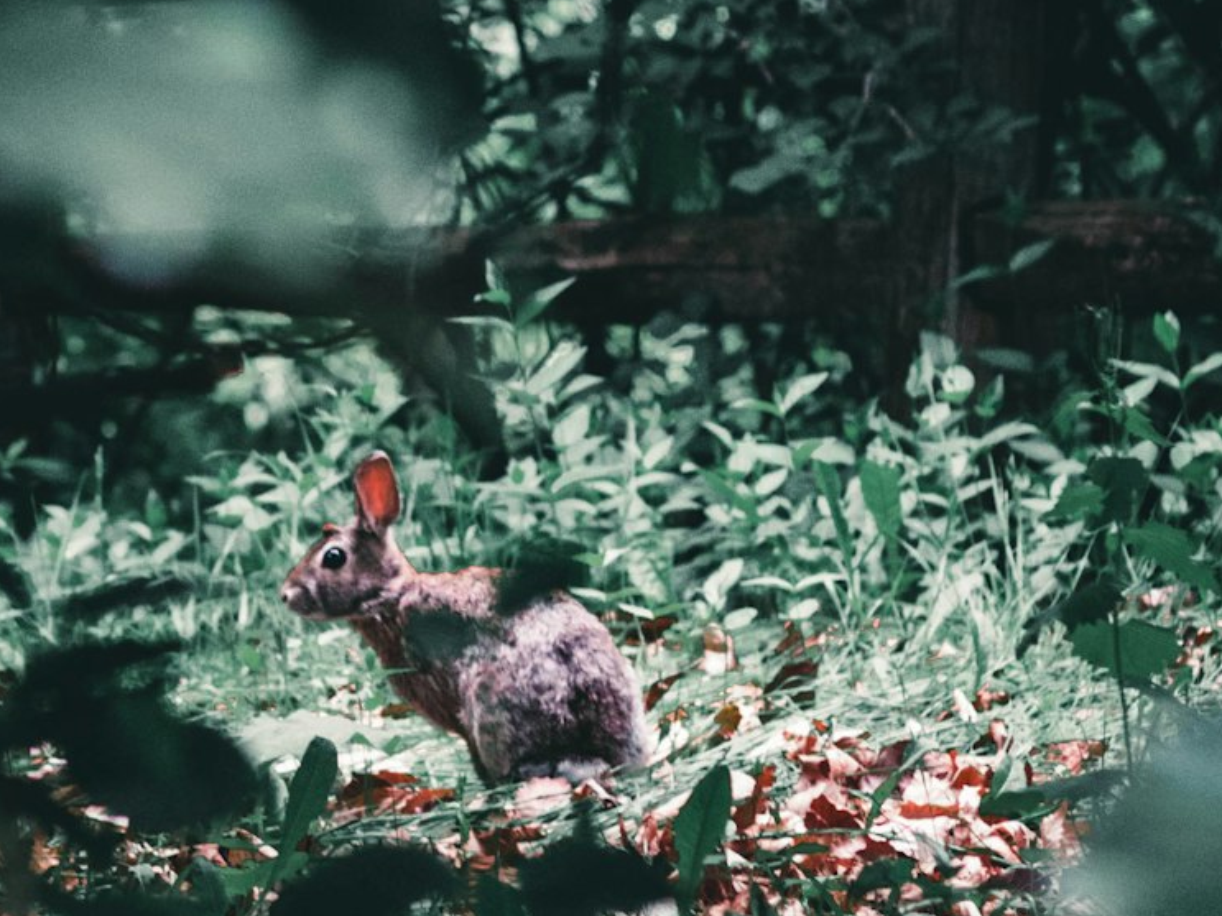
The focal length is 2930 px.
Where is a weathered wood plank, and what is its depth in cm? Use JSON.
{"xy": [719, 267], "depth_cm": 314.3}
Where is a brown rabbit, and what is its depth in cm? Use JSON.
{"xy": [474, 648], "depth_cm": 246.4}
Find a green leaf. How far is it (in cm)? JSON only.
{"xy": [301, 804], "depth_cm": 199.2}
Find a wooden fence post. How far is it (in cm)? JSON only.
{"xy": [974, 55], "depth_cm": 308.3}
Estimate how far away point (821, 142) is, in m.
3.168
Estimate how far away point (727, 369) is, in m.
3.238
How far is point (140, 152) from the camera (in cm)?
116.8
